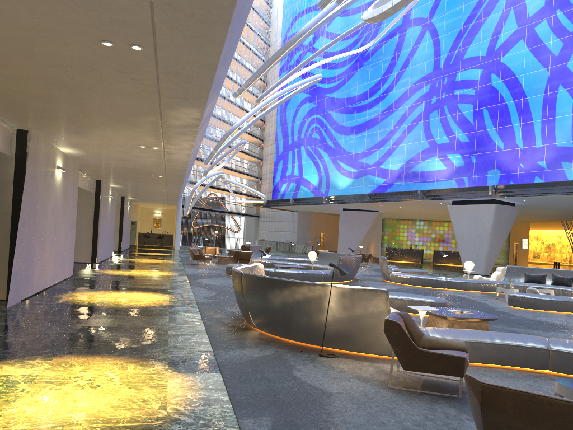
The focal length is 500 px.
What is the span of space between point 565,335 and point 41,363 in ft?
29.9

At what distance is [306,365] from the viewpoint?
6.26 meters

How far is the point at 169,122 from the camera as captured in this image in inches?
336

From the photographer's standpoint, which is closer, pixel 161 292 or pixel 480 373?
pixel 480 373

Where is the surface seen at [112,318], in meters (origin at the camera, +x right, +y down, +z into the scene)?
(-3.04, 1.52, 8.67)

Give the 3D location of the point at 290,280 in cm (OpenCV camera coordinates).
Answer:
(5, 71, 721)

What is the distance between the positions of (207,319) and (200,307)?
4.78ft

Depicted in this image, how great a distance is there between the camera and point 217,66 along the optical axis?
554 centimetres

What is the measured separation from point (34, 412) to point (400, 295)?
8566 mm

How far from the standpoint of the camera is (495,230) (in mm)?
27213

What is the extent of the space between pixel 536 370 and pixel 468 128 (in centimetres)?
2421

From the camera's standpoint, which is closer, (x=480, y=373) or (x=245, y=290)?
(x=480, y=373)

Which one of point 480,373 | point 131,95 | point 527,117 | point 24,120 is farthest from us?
point 527,117

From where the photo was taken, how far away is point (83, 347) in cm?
657

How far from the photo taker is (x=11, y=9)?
4.30m

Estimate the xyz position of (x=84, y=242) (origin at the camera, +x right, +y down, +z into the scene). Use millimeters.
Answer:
(-8301, 441, 20352)

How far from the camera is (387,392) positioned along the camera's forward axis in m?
5.37

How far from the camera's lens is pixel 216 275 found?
709 inches

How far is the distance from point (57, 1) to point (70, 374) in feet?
12.2

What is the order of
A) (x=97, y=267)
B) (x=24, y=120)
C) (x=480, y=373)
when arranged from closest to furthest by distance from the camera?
(x=480, y=373) → (x=24, y=120) → (x=97, y=267)

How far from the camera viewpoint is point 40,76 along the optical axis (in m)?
6.28

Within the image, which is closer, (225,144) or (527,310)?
(527,310)

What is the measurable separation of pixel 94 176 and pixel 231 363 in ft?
49.6
